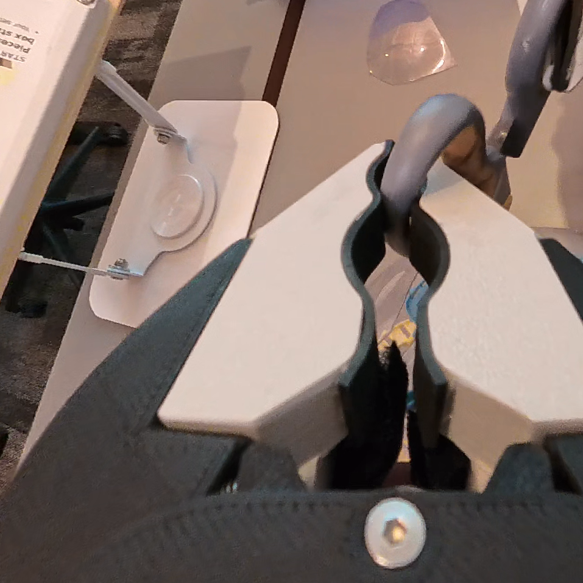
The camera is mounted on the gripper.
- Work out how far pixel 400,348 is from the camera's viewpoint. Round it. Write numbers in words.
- thirty-five centimetres
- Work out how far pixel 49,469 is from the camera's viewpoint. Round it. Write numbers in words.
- seven centimetres
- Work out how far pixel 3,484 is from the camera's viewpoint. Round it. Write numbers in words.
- one hundred eighty-three centimetres
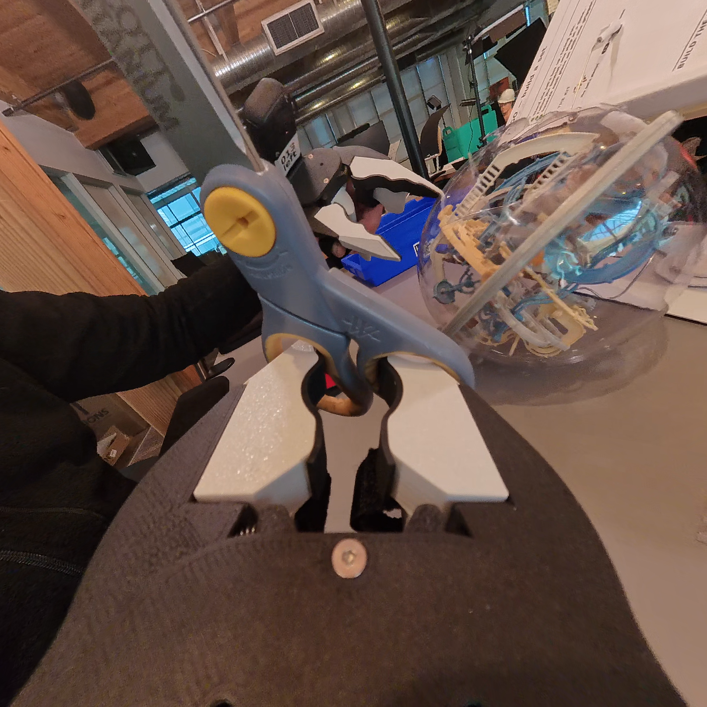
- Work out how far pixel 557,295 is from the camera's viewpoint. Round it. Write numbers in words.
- seventeen centimetres
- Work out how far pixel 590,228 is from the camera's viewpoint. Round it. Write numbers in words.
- sixteen centimetres
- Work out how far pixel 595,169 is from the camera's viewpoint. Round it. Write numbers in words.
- sixteen centimetres
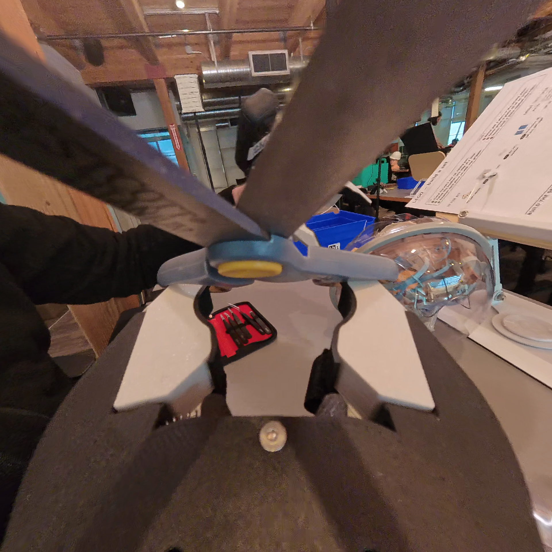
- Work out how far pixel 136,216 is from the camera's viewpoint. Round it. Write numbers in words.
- seven centimetres
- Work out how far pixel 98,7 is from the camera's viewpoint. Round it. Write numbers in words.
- three hundred seventeen centimetres
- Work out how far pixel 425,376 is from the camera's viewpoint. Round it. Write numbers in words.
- seven centimetres
